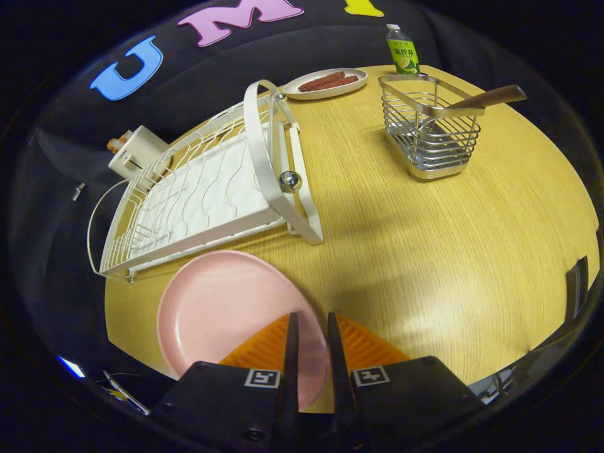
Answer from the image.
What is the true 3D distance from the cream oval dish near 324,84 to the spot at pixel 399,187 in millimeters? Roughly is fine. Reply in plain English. The distance from the cream oval dish near 324,84 to the spot at pixel 399,187 is 366 millimeters.
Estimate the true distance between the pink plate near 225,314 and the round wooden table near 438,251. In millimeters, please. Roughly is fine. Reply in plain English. The distance separating the pink plate near 225,314 and the round wooden table near 438,251 is roughly 212 millimeters.
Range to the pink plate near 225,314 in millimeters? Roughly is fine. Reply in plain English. The z-distance from the camera to the pink plate near 225,314 is 182 millimeters.
